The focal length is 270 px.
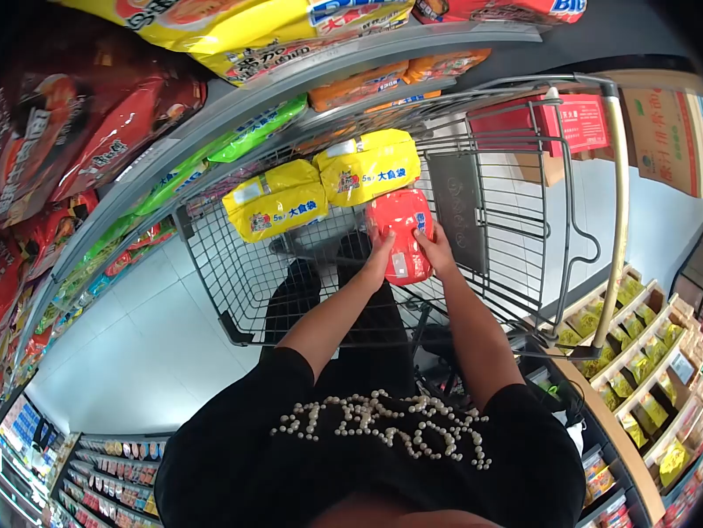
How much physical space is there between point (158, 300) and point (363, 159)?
5.002 ft

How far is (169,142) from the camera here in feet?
0.818

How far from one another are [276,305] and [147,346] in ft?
5.218

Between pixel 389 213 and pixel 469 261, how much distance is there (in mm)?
218

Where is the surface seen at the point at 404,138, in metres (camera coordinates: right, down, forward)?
(0.119, -0.282, 0.551)

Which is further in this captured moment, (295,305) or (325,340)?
(295,305)

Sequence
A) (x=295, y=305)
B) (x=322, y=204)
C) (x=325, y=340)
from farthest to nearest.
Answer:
(x=295, y=305)
(x=322, y=204)
(x=325, y=340)

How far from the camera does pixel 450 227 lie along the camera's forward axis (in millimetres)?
606

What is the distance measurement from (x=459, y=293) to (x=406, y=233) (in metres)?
0.216

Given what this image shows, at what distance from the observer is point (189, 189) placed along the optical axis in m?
0.567

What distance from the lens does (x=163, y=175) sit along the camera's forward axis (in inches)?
11.81

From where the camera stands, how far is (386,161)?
22.51 inches

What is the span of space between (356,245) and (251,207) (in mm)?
351

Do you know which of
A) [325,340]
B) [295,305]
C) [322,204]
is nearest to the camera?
[325,340]

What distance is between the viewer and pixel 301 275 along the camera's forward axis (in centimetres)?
82.2

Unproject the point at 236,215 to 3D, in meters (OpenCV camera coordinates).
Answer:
(-0.249, -0.109, 0.544)

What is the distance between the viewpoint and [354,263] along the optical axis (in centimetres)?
83.1

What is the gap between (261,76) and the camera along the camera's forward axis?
8.51 inches

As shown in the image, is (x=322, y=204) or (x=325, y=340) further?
(x=322, y=204)

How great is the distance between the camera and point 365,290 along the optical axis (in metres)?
0.534

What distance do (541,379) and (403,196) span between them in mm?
1461

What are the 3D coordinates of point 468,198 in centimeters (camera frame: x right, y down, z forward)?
(24.2, -13.9, 51.1)
